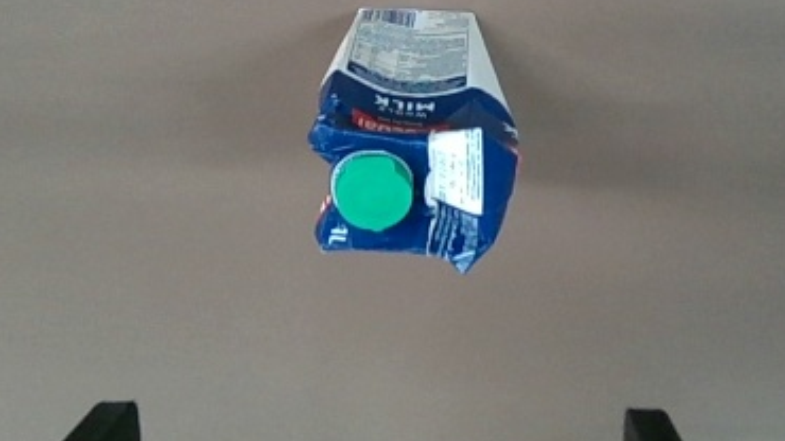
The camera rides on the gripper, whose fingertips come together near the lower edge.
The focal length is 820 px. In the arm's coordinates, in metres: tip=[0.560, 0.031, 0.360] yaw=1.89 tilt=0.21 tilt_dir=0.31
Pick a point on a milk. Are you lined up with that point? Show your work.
Milk: pixel (408, 160)
Going straight down, the gripper lands at: (412, 142)
Error right in the picture ≈ -0.002 m
Error up in the picture ≈ -0.008 m
Picture right, in the arm's axes = (cos(yaw), sin(yaw)) = (cos(1.89), sin(1.89)) = (-0.314, 0.949)
Picture up, in the arm's axes = (-sin(yaw), cos(yaw)) = (-0.949, -0.314)
Move = error right · picture right + error up · picture up = -0.002 · (-0.314, 0.949) + (-0.008) · (-0.949, -0.314) = (0.008, 0.001) m
New position = tip + move = (0.560, 0.031) + (0.008, 0.001) = (0.568, 0.032) m
Length of the move = √(0.008² + 0.001²) = 0.008 m
Lined up (within 0.02 m)? 0.008 < 0.02, so yes
